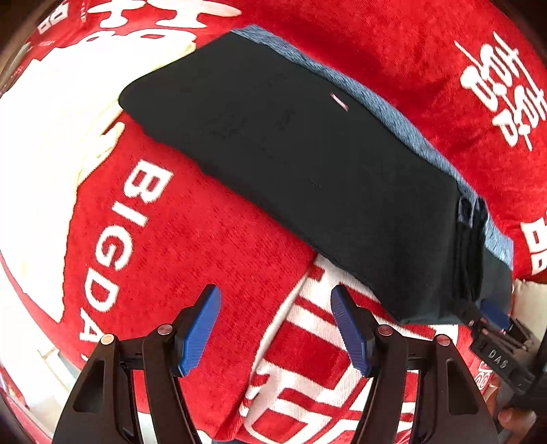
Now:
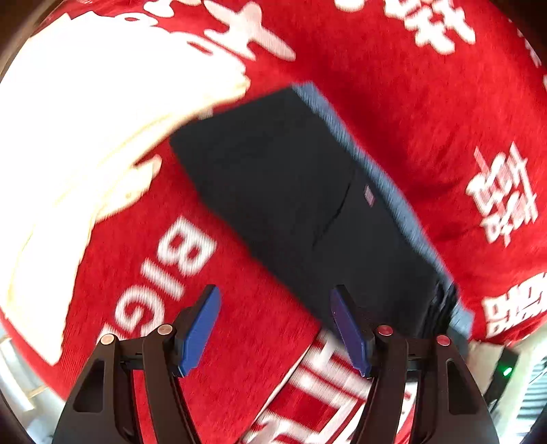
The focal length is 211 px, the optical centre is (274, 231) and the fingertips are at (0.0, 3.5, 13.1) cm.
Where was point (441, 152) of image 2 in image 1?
[417, 51]
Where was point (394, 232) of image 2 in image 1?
[386, 136]
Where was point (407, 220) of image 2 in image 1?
[401, 126]
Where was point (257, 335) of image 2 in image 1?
[232, 261]
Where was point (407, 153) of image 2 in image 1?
[380, 61]
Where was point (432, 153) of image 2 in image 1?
[406, 54]
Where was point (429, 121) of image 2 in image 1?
[389, 23]
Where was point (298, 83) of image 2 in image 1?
[239, 27]
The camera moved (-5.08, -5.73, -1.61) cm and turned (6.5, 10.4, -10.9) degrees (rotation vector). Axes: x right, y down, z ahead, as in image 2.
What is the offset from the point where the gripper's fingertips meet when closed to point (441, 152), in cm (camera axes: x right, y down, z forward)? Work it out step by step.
Same point in image 1: (417, 51)
Lens distortion: too large to triangulate
Estimated depth ≈ 19.5 cm
Right of the camera ≈ 21.8 cm
Down from the camera ≈ -10.4 cm
From the fingertips = (right, down, depth) - fingertips = (21.8, -10.4, 19.5) - (0.0, 3.5, 13.1) = (21.8, -13.9, 6.4) cm
Between the fingers? no
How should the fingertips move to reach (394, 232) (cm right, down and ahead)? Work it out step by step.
Same point in image 1: (386, 136)
Lens distortion: too large to triangulate
Estimated depth ≈ 24.0 cm
Right of the camera ≈ 15.4 cm
Down from the camera ≈ 0.0 cm
From the fingertips = (right, down, depth) - fingertips = (15.4, 0.0, 24.0) - (0.0, 3.5, 13.1) = (15.4, -3.5, 10.9) cm
Between the fingers? no
